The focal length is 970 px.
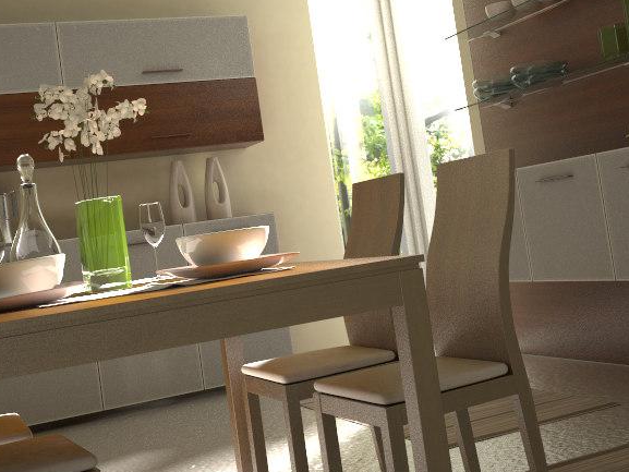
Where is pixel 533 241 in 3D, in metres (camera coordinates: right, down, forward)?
(1.08, 0.03, 4.75)

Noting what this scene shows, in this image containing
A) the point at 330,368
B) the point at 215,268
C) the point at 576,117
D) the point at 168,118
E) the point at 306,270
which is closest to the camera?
the point at 306,270

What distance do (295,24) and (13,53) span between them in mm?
1906

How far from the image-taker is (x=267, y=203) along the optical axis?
6.25m

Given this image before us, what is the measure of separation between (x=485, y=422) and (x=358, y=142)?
9.96 feet

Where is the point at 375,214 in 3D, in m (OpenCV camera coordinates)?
(0.20, -0.07, 3.19)

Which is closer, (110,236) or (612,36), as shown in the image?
(110,236)

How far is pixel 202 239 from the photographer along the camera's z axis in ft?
7.61

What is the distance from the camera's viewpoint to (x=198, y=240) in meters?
2.32

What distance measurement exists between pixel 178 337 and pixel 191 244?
46 centimetres

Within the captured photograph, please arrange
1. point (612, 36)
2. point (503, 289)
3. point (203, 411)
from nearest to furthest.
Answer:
point (503, 289) < point (612, 36) < point (203, 411)

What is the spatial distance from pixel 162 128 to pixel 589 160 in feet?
8.32

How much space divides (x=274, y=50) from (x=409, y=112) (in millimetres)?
1060

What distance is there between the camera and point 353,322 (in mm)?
3272

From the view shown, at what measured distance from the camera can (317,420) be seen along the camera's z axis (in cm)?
265

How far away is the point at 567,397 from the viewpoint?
4235 mm

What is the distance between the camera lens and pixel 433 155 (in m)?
6.50

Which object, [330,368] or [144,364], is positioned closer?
[330,368]

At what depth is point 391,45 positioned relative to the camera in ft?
22.0

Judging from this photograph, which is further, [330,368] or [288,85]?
[288,85]

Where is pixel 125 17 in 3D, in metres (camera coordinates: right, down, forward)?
(-1.17, -1.35, 5.94)

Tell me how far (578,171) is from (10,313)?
2955 millimetres

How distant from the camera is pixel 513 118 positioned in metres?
5.33
